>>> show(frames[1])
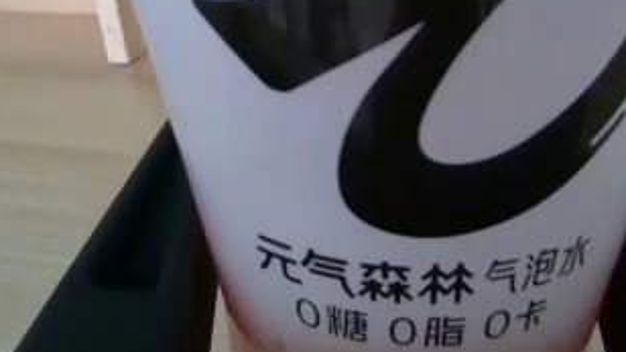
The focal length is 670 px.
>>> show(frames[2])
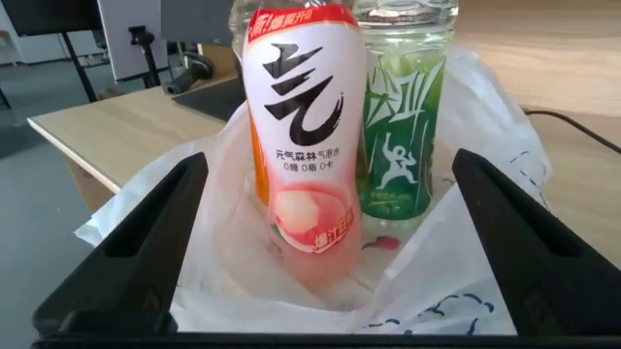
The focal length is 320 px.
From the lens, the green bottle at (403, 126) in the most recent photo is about 21 cm away.
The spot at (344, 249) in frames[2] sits 21 cm from the camera.
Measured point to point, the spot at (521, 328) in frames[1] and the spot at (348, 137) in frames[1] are 3 cm apart.
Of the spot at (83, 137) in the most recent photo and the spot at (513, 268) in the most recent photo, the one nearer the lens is the spot at (513, 268) in the most recent photo.
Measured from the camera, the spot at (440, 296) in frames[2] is 18 cm away.
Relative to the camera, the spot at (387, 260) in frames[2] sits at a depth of 23 cm.
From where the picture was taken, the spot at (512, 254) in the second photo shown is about 9 cm away.
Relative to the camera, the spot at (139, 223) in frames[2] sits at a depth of 9 cm.
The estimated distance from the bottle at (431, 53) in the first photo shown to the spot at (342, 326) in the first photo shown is 4 cm.
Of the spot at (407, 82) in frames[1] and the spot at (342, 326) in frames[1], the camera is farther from the spot at (342, 326) in frames[1].
